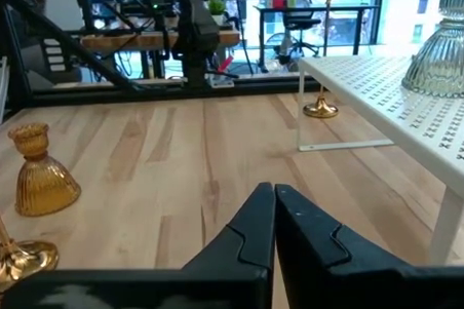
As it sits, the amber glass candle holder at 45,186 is 9.1 centimeters tall.
